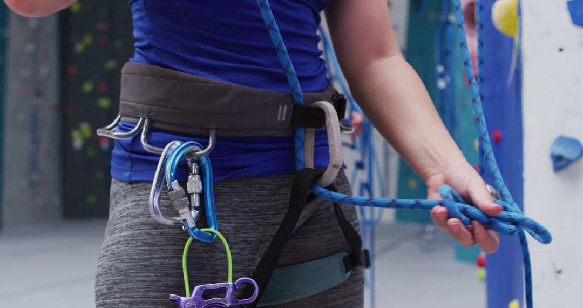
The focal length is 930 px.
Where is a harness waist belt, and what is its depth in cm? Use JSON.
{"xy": [212, 104], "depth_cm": 106.3}
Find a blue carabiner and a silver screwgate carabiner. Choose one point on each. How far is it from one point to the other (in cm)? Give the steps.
Blue carabiner: pixel (205, 189), depth ≈ 104.6 cm
Silver screwgate carabiner: pixel (161, 182), depth ≈ 103.1 cm
Difference across the image ≈ 4.8 cm
Depth difference = 104.6 - 103.1 = 1.5 cm
Straight-line distance = sqrt(difference across the image^2 + depth difference^2) = sqrt(4.8^2 + 1.5^2) = 5.0 cm
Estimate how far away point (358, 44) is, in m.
1.21
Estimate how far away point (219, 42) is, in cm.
108.3
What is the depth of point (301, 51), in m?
1.14
